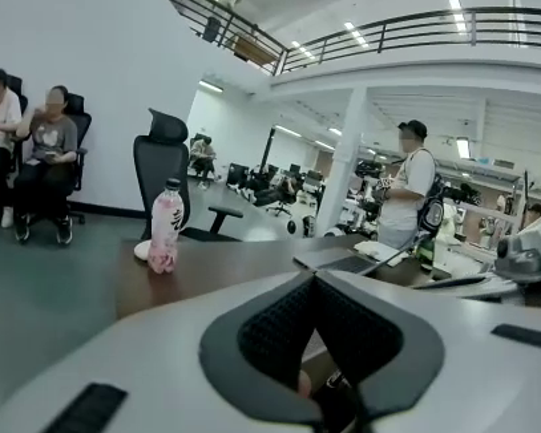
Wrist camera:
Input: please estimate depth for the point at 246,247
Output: 71.3 cm.
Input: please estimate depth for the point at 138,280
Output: 41.1 cm.
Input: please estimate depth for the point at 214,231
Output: 145.6 cm.
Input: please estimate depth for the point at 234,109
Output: 450.8 cm.
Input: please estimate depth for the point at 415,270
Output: 76.6 cm.
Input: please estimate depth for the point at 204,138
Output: 418.7 cm.
